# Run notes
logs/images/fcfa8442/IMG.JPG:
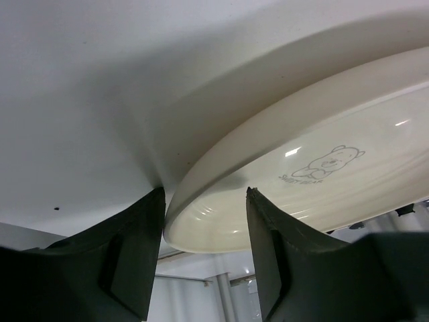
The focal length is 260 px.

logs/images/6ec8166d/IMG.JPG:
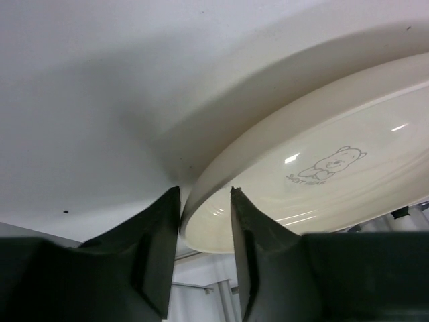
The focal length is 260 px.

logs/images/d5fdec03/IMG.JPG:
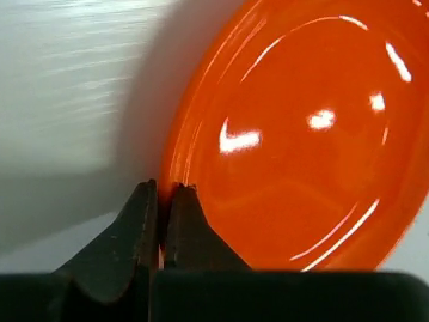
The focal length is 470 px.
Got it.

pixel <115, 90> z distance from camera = 13.2 cm
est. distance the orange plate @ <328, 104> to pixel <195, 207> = 8.4 cm
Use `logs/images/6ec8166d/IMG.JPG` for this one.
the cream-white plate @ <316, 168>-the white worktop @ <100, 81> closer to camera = the white worktop
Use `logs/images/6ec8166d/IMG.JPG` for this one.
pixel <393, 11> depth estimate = 8.5 cm
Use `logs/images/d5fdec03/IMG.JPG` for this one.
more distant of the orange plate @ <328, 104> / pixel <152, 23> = the orange plate @ <328, 104>
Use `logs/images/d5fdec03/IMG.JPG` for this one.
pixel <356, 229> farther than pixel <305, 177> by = 3.3 cm
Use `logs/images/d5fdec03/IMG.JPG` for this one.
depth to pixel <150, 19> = 13.0 cm
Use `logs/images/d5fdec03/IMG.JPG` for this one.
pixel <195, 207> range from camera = 12.4 cm
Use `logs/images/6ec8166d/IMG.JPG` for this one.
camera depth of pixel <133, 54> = 7.8 cm
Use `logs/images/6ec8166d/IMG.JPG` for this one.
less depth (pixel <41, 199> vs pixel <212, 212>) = pixel <41, 199>
